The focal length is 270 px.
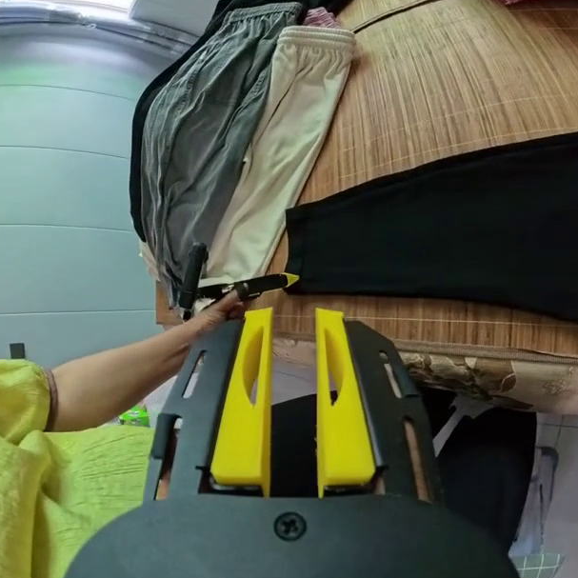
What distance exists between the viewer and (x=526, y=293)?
0.683 feet

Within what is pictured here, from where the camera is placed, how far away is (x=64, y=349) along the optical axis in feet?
3.742

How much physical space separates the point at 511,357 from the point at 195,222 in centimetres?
62.6

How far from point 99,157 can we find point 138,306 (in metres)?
0.945

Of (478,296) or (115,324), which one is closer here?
(478,296)

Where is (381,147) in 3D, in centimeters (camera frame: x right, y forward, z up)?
(14.1, 37.3, 22.5)

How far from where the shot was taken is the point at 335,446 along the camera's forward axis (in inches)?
2.40

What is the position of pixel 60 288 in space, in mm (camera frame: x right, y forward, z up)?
(-1248, 1142, 47)

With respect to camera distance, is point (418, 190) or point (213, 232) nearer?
point (418, 190)

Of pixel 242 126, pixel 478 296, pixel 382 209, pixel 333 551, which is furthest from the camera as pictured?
pixel 242 126

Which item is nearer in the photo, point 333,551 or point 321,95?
point 333,551

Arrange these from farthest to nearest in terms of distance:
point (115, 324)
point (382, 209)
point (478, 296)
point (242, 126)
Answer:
point (115, 324) > point (242, 126) > point (382, 209) > point (478, 296)

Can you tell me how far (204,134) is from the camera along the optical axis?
0.523 metres

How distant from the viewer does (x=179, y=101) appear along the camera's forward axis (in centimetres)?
50.1

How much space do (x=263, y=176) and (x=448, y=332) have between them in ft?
1.437

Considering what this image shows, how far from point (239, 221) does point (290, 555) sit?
0.583 meters

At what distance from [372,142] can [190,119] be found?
392 millimetres

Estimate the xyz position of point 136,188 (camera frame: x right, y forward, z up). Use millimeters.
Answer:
(-452, 699, 312)

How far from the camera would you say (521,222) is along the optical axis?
0.709 ft

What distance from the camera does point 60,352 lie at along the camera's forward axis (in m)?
1.127

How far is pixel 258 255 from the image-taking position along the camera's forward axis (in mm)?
538

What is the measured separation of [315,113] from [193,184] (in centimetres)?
31.1

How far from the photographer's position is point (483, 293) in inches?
9.59
